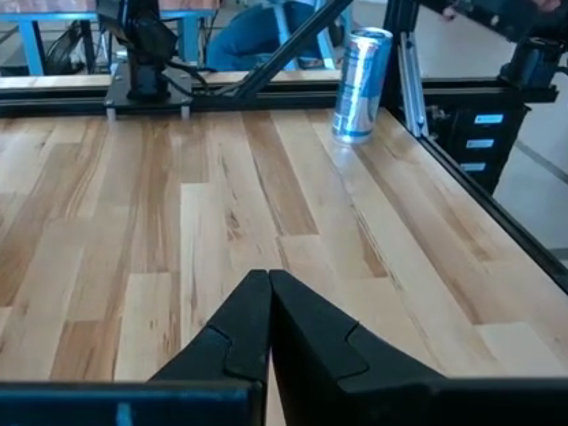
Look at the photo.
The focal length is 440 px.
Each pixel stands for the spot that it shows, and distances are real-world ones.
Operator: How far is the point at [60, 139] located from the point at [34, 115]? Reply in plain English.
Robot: I get 105 millimetres.
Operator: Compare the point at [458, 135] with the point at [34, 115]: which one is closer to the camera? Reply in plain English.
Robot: The point at [34, 115] sits closer.
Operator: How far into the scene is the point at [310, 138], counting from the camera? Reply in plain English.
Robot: 608 millimetres, roughly.
